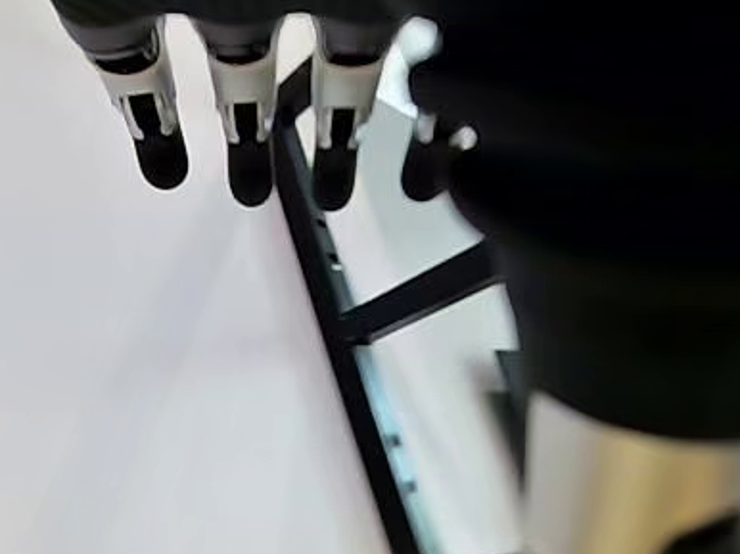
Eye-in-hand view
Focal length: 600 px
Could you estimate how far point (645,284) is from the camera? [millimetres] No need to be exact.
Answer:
About 48 mm
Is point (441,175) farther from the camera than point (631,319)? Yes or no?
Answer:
Yes
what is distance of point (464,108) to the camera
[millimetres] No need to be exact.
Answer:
About 52 mm
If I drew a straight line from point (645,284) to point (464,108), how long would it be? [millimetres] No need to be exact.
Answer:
About 20 mm
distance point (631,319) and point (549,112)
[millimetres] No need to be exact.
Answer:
About 18 mm
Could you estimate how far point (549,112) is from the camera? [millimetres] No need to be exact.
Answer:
About 48 mm
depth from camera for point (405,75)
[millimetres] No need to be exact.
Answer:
About 55 mm
